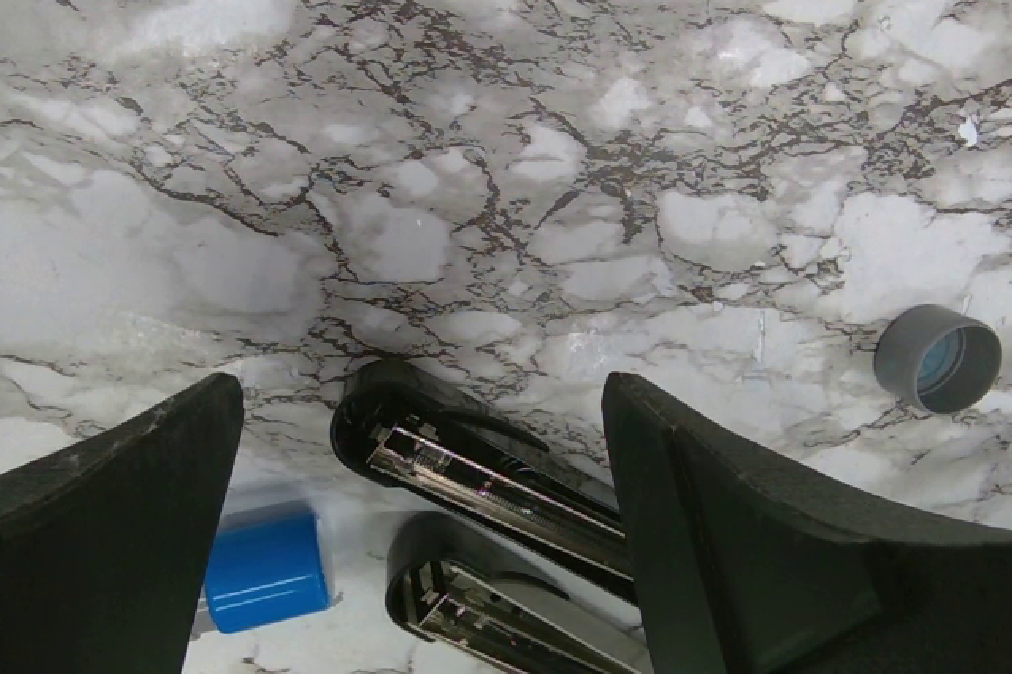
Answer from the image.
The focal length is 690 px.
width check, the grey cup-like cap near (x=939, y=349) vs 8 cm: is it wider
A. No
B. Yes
A. No
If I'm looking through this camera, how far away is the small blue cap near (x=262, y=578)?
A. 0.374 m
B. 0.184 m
B. 0.184 m
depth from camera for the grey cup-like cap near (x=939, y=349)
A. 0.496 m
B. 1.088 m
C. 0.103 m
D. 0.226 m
D. 0.226 m
